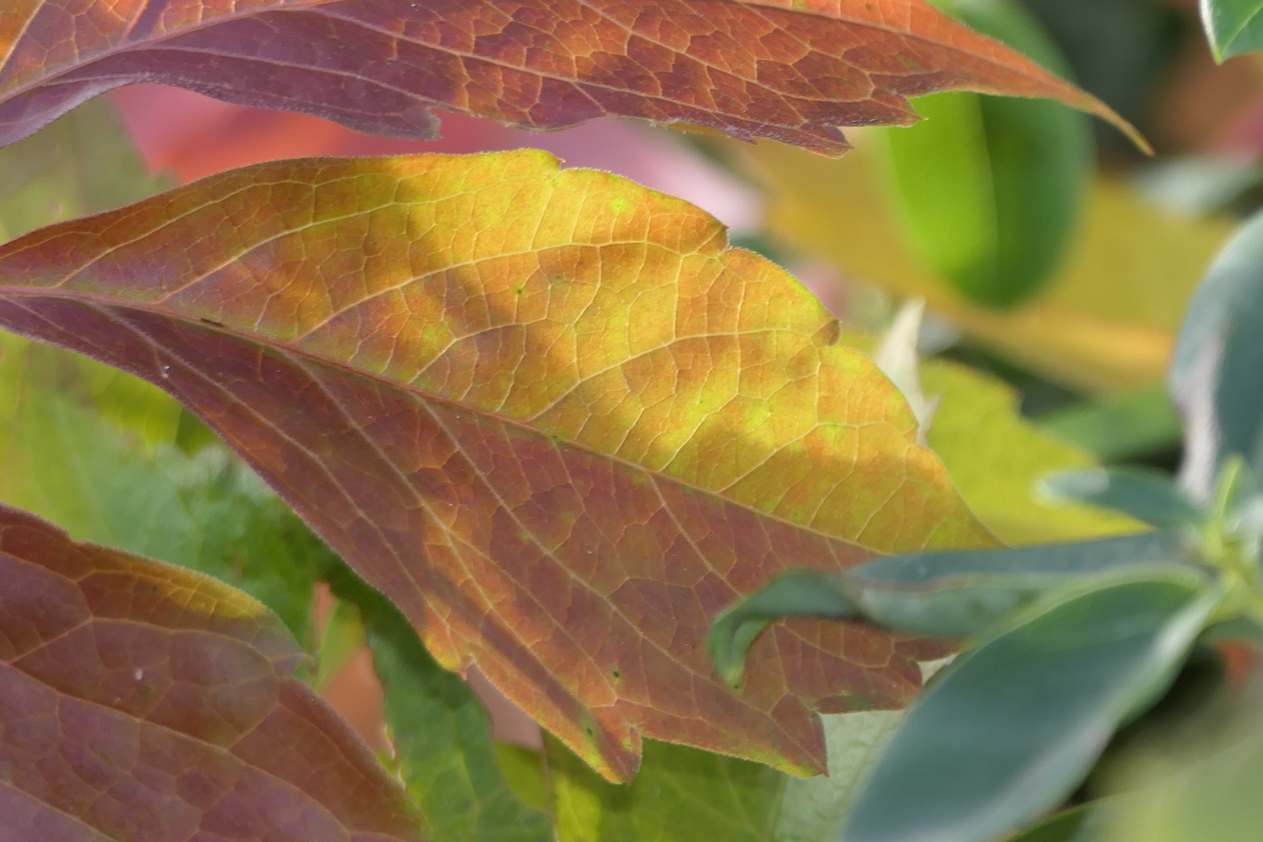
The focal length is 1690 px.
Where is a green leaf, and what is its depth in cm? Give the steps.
Pixel: (993, 580)
Edge pixels: (854, 603), (1187, 550)
Span in the image = √((1187 − 854)² + (603 − 550)²) = 337 px
Physical span ≈ 2.9 cm
Distance from the camera = focal length × physical span / span in the image = 1690 × 2.9 / 337 = 14.5 cm
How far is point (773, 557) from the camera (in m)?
0.160
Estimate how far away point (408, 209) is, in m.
0.161
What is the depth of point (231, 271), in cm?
16.1
